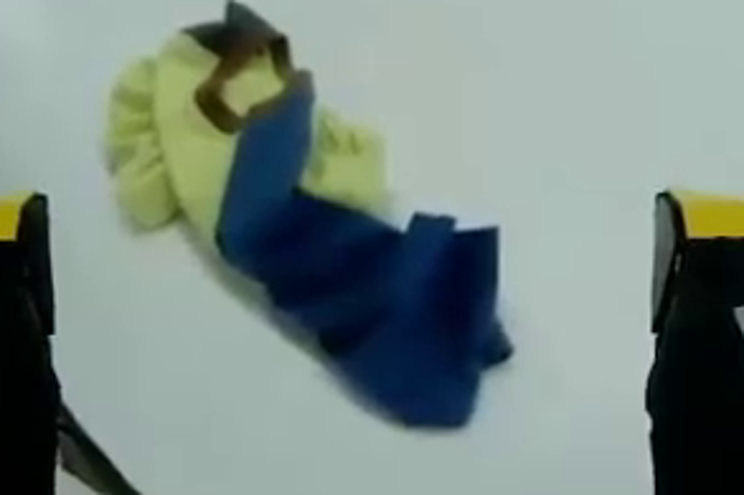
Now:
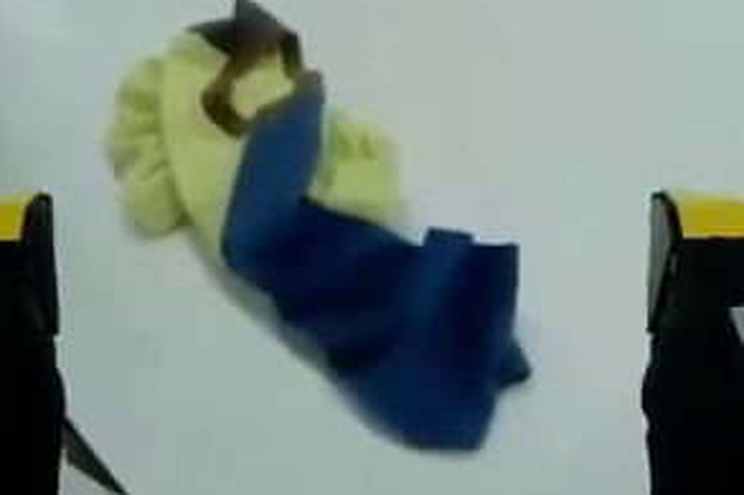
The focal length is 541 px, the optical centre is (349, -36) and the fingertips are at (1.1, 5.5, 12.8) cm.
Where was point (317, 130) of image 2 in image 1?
[306, 127]
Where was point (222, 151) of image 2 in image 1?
[215, 147]
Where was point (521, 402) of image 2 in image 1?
[505, 381]
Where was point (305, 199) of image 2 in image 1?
[297, 189]
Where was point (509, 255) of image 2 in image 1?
[490, 238]
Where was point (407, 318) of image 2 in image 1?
[394, 301]
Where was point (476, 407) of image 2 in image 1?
[461, 386]
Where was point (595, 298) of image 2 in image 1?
[575, 282]
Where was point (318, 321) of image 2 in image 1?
[310, 306]
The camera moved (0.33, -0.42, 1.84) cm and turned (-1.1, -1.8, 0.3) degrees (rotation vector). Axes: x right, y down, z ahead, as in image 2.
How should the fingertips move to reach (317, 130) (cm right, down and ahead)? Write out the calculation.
Match in image 1: (306, 127)
Lens distortion: too large to triangulate
Depth ≈ 30.3 cm
Right of the camera ≈ -1.9 cm
Down from the camera ≈ 9.7 cm
Offset = (right, down, depth) - fingertips = (-1.9, 9.7, 30.3) - (1.1, 5.5, 12.8) = (-3.0, 4.2, 17.5) cm
Between the fingers? no
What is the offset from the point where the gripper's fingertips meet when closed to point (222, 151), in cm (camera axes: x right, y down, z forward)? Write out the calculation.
Match in image 1: (215, 147)
Lens distortion: small
Corrected for the turn = (215, 147) rotated by (1.1, 1.8, -0.3) degrees = (235, 135)
Disparity in y = 135 - 151 = -16 px
Pixels from centre = 135 - (-36) = 171 px
Depth = (focal length × move down - pixels from centre × move ahead) / disparity = (541 × (-0.42) - 171 × 1.84) / (-16) = (-227.22 - 314.64) / (-16) = -541.86 / (-16) = 33.9 cm
Right of the camera ≈ -8.5 cm
Down from the camera ≈ 12.5 cm
Offset = (right, down, depth) - fingertips = (-8.5, 12.5, 33.9) - (1.1, 5.5, 12.8) = (-9.6, 7.0, 21.1) cm
Between the fingers? no
